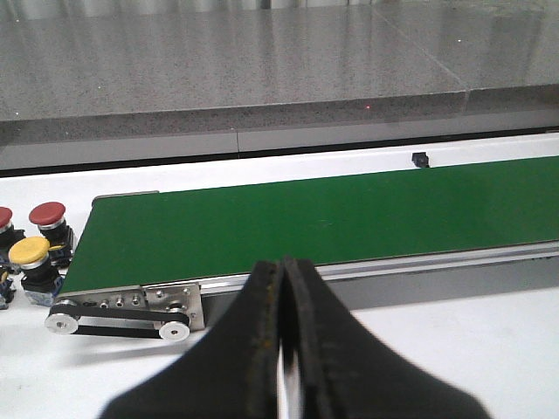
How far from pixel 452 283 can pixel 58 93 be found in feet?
2.152

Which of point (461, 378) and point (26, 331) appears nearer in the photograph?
point (461, 378)

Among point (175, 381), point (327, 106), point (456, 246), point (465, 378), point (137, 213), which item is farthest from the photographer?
point (327, 106)

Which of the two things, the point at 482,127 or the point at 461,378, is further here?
the point at 482,127

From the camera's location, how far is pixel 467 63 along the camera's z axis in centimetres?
78.0

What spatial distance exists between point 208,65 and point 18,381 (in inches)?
23.25

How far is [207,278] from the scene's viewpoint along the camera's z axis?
408mm

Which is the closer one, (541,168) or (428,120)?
(541,168)

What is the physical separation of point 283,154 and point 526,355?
44.6 centimetres

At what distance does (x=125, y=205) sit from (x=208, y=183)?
0.561 feet

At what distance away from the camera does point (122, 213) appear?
0.490 meters

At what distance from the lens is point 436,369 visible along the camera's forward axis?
1.309ft

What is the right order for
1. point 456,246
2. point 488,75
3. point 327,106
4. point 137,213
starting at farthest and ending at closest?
point 488,75, point 327,106, point 137,213, point 456,246

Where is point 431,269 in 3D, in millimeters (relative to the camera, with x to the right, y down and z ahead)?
(152, 80, 433)

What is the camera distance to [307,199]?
0.501 meters

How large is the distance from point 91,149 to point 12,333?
319 mm

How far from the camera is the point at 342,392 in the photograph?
60 mm

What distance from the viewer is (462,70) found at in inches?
29.59

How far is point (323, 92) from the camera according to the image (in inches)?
27.10

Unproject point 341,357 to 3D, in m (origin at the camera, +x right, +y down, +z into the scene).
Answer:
(0.010, 0.027, 0.070)

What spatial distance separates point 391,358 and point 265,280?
40mm

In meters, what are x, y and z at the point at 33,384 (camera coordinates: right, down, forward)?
(-0.227, 0.179, 0.397)

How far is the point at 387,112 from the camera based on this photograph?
26.96 inches
